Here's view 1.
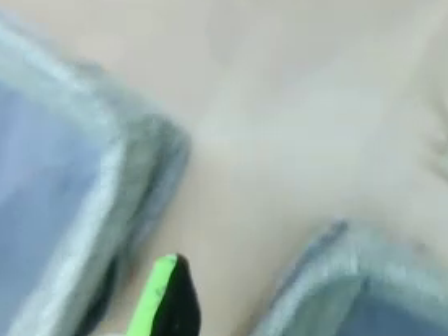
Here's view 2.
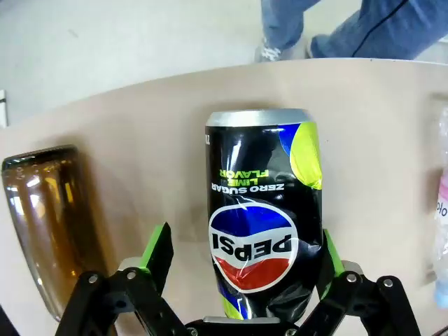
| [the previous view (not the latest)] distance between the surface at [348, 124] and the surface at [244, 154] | 61 millimeters |
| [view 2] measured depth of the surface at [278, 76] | 136 millimeters |
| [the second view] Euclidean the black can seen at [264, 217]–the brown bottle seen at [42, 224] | 117 millimeters |
